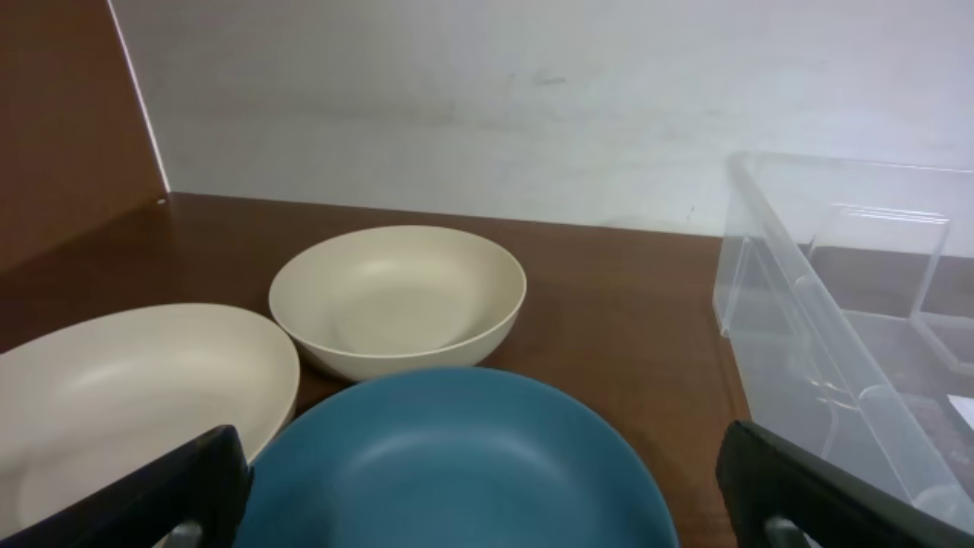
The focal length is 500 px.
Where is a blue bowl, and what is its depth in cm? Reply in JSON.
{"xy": [448, 457], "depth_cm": 29.3}
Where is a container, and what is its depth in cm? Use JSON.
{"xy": [854, 363], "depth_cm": 18.2}
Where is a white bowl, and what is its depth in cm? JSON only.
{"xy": [397, 299], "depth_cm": 45.6}
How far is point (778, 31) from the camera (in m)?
0.490
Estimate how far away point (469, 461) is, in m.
0.291
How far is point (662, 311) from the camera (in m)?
0.455
